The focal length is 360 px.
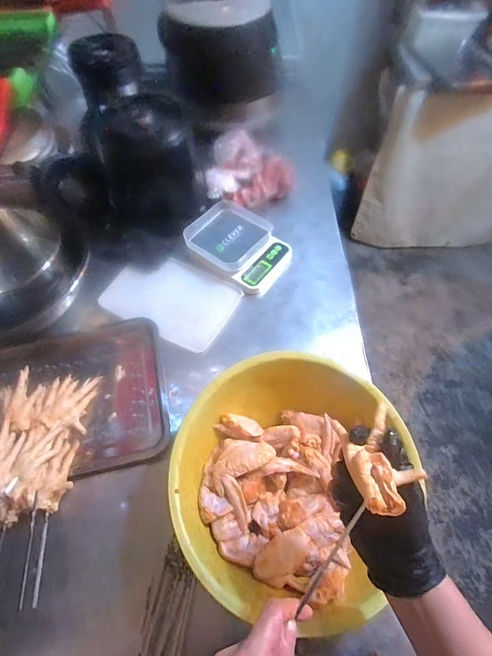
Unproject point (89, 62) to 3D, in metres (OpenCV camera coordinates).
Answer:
(-0.317, -0.537, 0.765)

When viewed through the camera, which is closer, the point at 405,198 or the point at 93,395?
the point at 93,395

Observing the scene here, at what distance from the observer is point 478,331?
1643mm

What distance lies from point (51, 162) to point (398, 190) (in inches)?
57.64

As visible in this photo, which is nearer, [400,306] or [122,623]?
[122,623]

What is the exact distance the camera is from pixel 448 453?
4.340 feet

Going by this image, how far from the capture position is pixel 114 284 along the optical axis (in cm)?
74.6

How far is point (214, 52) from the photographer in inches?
35.91

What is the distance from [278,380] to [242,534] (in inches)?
8.44

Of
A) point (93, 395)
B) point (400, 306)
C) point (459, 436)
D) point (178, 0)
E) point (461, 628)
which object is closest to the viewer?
point (461, 628)

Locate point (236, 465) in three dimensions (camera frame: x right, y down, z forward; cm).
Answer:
(-1.2, 18.4, 47.5)

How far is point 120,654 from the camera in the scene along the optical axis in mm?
444

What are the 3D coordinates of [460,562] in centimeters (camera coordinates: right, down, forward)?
(69.7, 76.2, 113.0)

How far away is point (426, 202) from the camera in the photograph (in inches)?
68.64

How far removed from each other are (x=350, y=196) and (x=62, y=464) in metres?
1.722

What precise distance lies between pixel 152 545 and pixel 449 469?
3.926 ft

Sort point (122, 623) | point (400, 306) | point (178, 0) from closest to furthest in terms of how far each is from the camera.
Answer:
point (122, 623) < point (178, 0) < point (400, 306)

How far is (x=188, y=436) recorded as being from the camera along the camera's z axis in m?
0.479

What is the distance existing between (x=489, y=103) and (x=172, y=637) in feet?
6.133

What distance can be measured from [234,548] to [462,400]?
134.3 cm

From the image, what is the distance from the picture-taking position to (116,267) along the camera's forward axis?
76.7cm

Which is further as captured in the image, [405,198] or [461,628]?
[405,198]

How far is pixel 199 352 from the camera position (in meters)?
0.667
